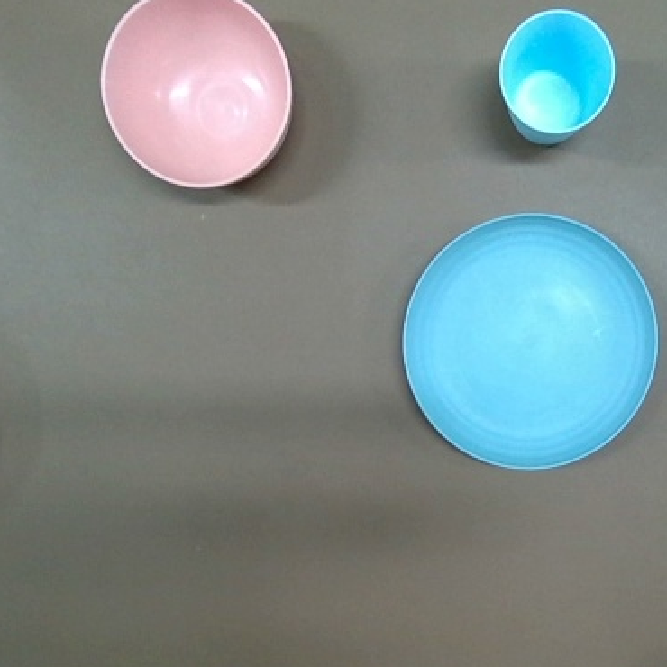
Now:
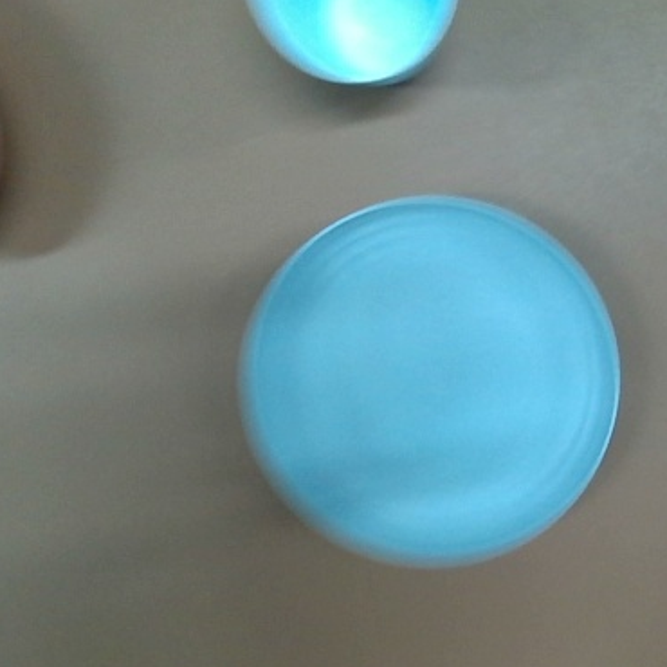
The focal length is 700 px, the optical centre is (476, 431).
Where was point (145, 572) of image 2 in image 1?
[285, 441]
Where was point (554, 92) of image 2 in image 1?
[646, 171]
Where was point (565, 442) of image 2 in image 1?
[609, 401]
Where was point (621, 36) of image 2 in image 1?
out of view
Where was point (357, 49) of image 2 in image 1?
[531, 117]
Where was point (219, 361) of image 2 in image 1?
[385, 298]
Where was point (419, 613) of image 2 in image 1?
[476, 514]
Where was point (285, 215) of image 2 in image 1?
[457, 211]
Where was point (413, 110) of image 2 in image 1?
[555, 163]
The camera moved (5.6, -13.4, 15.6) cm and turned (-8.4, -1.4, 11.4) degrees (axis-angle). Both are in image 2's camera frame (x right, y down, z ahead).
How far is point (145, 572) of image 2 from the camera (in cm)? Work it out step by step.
Match in image 1: (285, 441)
Lens distortion: small
With the camera's turn undone = (285, 441) rotated by (8.4, 1.4, -11.4) degrees = (298, 375)
Parallax in y = 375 - 572 = -197 px
Pixels from centre = 375 - 431 = -56 px
Depth = (focal length * move down - pixels from centre * move ahead) / parallax = (700 * (-13.4) - (-56) * 15.6) / (-197) = (-9380 - (-873.6)) / (-197) = -8506.4 / (-197) = 43.2 cm
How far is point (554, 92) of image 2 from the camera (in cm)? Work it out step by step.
Match in image 1: (646, 171)
Lens distortion: small
With the camera's turn undone = (646, 171) rotated by (8.4, 1.4, -11.4) degrees = (607, 12)
Parallax in y = 12 - 92 = -80 px
Pixels from centre = 12 - 431 = -419 px
Depth = (focal length * move down - pixels from centre * move ahead) / parallax = (700 * (-13.4) - (-419) * 15.6) / (-80) = (-9380 - (-6536.4)) / (-80) = -2843.6 / (-80) = 35.5 cm
